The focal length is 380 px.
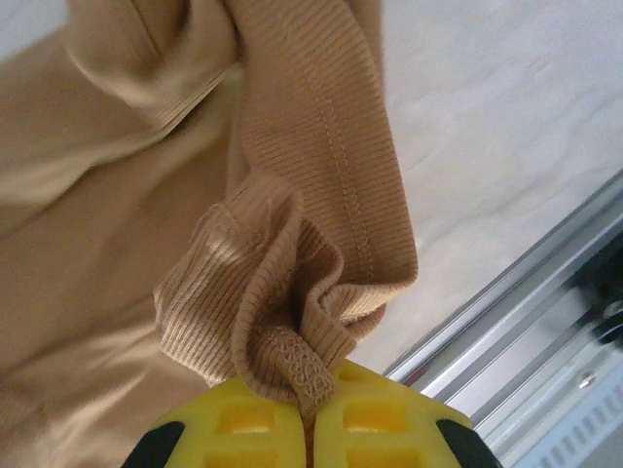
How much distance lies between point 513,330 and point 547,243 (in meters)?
0.06

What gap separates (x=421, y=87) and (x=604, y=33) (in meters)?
0.14

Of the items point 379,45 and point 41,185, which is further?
point 379,45

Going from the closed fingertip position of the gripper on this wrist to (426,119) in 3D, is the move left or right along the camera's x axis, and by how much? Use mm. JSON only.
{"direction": "right", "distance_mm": 71}

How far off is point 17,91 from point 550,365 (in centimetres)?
34.6

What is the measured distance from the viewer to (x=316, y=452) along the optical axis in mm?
57

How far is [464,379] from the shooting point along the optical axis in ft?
0.80

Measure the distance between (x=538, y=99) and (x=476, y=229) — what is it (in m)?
0.10

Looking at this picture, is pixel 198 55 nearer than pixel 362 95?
No

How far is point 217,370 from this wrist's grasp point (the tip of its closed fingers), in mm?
23

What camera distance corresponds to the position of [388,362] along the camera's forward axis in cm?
22.9

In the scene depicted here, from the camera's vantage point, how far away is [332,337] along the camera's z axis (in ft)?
0.26

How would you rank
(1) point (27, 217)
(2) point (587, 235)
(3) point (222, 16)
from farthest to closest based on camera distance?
1. (2) point (587, 235)
2. (1) point (27, 217)
3. (3) point (222, 16)

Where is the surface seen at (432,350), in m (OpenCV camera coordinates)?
(0.079, 0.071, 0.236)

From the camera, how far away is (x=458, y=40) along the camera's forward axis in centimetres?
22.8

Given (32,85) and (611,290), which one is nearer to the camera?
(32,85)

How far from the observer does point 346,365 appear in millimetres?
84

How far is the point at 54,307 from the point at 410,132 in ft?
0.68

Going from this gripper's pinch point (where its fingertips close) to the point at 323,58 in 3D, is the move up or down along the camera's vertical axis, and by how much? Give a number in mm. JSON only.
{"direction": "up", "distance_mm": 94}

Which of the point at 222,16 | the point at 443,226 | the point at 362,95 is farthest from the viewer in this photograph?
the point at 443,226

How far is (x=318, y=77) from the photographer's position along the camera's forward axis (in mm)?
128

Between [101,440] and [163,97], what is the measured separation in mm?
168

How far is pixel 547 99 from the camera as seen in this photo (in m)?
0.25

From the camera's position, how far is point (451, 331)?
0.24m

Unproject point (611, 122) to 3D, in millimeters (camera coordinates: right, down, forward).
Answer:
(211, -78, 260)

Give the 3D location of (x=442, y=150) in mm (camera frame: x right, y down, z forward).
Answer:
(82, -51, 229)

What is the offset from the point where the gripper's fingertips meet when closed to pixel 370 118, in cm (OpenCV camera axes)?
(2.0, -7.3, 3.1)
